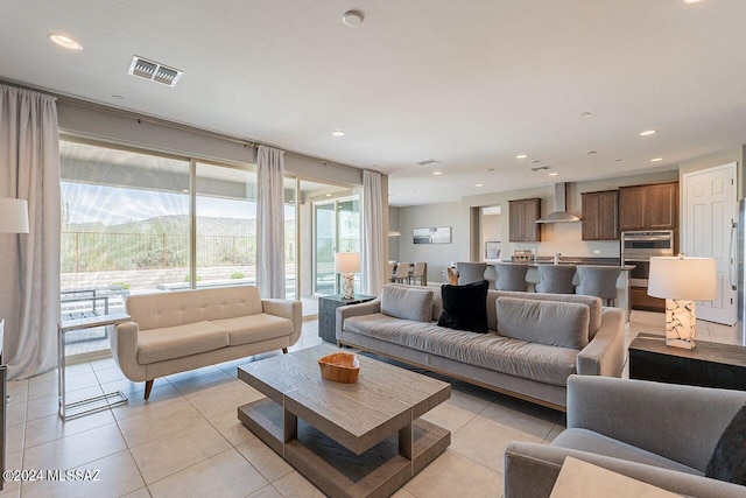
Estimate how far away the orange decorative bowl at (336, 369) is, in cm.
216.2
